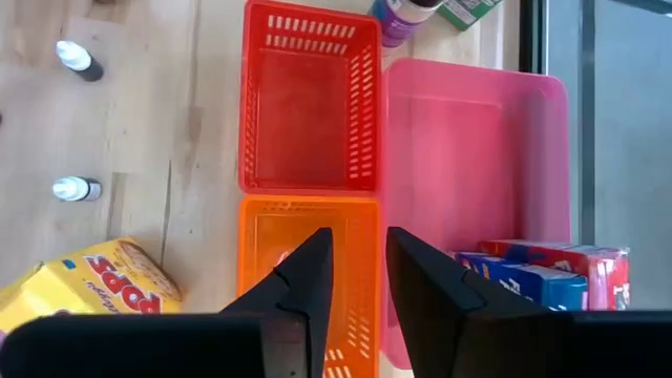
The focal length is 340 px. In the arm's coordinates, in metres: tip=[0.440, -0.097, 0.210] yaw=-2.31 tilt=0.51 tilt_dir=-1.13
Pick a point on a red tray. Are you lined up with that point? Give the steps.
Red tray: at (310, 97)
Spot straight below the gripper: (297, 233)
Gap right in the image: about 0.009 m
Gap up in the image: about 0.130 m
Image right, in the arm's axes = (cos(yaw), sin(yaw)) = (cos(-2.31), sin(-2.31)) = (-0.674, -0.739)
Image up, in the arm's axes = (-sin(yaw), cos(yaw)) = (0.739, -0.674)
Move = gap right * image right + gap up * image up = 0.009 * (-0.674, -0.739) + 0.130 * (0.739, -0.674) = (0.090, -0.094) m
Target = tip + move = (0.440, -0.097) + (0.090, -0.094) = (0.530, -0.191) m
Distance to move = sqrt(0.090^2 + (-0.094)^2) = 0.130 m
Lined up (within 0.02 m)? 0.130 >= 0.02, so no
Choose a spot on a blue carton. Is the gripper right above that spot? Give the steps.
Blue carton: at (522, 278)
Spot straight below the gripper: (297, 233)
Gap right in the image: about 0.158 m
Gap up in the image: about -0.033 m
Image right, in the arm's axes = (cos(yaw), sin(yaw)) = (cos(-2.31), sin(-2.31)) = (-0.674, -0.739)
Image up, in the arm's axes = (-sin(yaw), cos(yaw)) = (0.739, -0.674)
Move = gap right * image right + gap up * image up = 0.158 * (-0.674, -0.739) + (-0.033) * (0.739, -0.674) = (-0.131, -0.095) m
Target = tip + move = (0.440, -0.097) + (-0.131, -0.095) = (0.309, -0.192) m
Distance to move = sqrt((-0.131)^2 + (-0.095)^2) = 0.162 m
Lined up (within 0.02 m)? 0.162 >= 0.02, so no
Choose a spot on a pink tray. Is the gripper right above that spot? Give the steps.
Pink tray: at (474, 189)
Spot straight below the gripper: (297, 233)
Gap right in the image: about 0.189 m
Gap up in the image: about 0.046 m
Image right, in the arm's axes = (cos(yaw), sin(yaw)) = (cos(-2.31), sin(-2.31)) = (-0.674, -0.739)
Image up, in the arm's axes = (-sin(yaw), cos(yaw)) = (0.739, -0.674)
Move = gap right * image right + gap up * image up = 0.189 * (-0.674, -0.739) + 0.046 * (0.739, -0.674) = (-0.093, -0.171) m
Target = tip + move = (0.440, -0.097) + (-0.093, -0.171) = (0.347, -0.268) m
Distance to move = sqrt((-0.093)^2 + (-0.171)^2) = 0.195 m
Lined up (within 0.02 m)? 0.195 >= 0.02, so no
